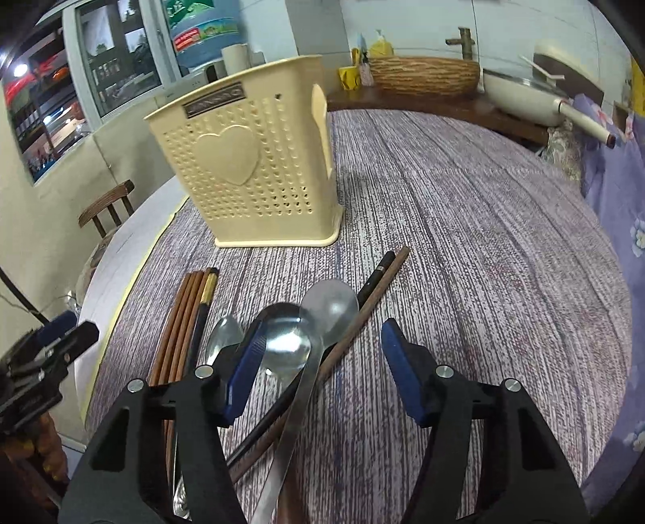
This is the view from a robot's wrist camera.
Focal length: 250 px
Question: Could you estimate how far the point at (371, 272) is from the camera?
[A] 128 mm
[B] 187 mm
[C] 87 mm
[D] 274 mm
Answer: B

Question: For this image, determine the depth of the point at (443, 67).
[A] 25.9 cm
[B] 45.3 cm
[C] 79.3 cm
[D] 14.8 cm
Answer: B

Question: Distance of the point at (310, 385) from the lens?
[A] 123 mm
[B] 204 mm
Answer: A

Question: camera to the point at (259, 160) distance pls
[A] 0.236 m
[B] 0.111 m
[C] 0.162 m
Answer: C

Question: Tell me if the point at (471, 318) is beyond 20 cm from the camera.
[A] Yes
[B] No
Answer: B

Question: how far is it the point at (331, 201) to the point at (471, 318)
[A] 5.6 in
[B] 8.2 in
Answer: A

